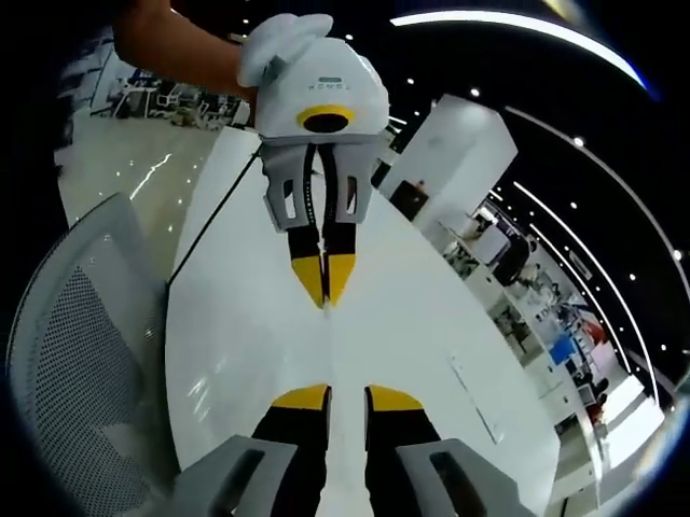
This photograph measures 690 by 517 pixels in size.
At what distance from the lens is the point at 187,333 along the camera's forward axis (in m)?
0.24

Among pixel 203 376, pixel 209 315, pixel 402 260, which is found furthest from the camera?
pixel 402 260

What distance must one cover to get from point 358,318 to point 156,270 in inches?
14.90

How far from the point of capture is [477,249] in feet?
7.54

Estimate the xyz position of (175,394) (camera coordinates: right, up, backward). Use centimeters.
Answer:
(-19.2, -13.3, -17.9)

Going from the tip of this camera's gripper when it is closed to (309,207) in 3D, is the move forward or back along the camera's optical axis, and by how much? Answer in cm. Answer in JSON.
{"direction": "forward", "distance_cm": 3.8}

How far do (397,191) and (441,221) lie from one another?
0.68 m

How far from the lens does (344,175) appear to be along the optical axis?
154mm

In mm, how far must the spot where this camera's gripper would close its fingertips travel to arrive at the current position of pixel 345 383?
224

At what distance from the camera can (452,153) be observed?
2276 millimetres

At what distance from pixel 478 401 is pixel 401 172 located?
2.94 metres

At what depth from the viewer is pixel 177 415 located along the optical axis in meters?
0.16

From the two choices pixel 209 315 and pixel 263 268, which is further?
pixel 263 268

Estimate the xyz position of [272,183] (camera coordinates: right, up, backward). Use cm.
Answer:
(-5.3, 6.7, -15.0)

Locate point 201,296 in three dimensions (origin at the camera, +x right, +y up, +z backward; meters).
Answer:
(-0.214, -0.030, -0.291)

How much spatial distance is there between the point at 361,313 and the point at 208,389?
329 mm

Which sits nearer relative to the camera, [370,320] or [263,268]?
[263,268]

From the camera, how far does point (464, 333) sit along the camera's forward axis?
670mm

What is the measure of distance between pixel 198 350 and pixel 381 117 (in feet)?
0.99

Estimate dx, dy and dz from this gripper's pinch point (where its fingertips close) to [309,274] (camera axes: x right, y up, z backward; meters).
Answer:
(-0.039, 0.057, -0.048)

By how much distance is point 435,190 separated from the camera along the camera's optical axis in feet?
8.08

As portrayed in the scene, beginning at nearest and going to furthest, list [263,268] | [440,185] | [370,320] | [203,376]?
[203,376]
[263,268]
[370,320]
[440,185]

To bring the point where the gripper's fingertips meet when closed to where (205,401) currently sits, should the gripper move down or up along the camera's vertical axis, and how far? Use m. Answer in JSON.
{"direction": "down", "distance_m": 0.087}

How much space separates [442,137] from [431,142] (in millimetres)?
171

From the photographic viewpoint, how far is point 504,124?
1904 mm

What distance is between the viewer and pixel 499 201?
4390 millimetres

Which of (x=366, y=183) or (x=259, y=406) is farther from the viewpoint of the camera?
(x=259, y=406)
